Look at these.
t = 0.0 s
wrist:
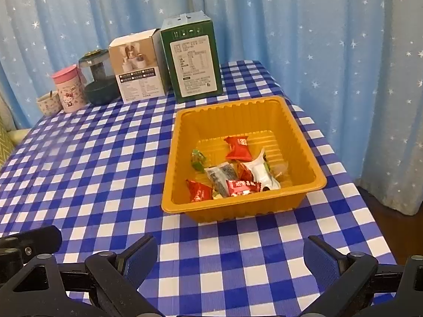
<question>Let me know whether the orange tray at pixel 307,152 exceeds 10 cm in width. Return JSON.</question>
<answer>{"answer": true}</answer>
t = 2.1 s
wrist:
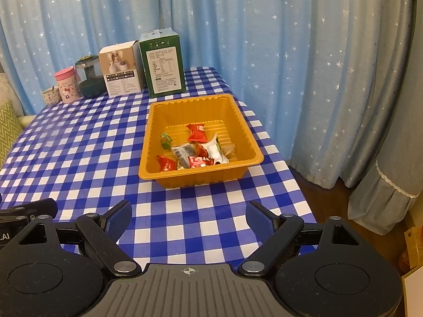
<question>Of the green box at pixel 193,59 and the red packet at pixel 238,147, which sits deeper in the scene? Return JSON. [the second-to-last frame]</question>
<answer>{"answer": "green box"}</answer>
